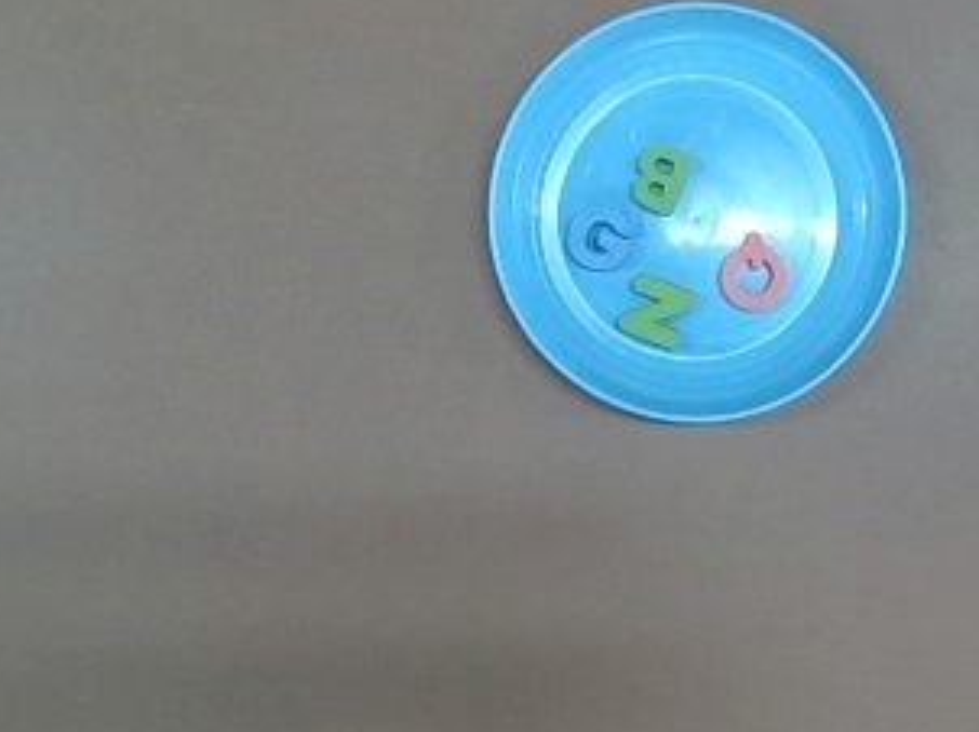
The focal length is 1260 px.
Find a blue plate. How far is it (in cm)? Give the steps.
Location: (698, 176)
Edges: (698, 4), (698, 422)
Span in pixels = 422 - 4 = 418 px
Actual span ≈ 19.8 cm
Distance = focal length × actual span / span in pixels = 1260 × 19.8 / 418 = 59.7 cm
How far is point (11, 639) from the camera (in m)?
0.639
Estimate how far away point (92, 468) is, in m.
0.631
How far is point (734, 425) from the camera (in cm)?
62.5
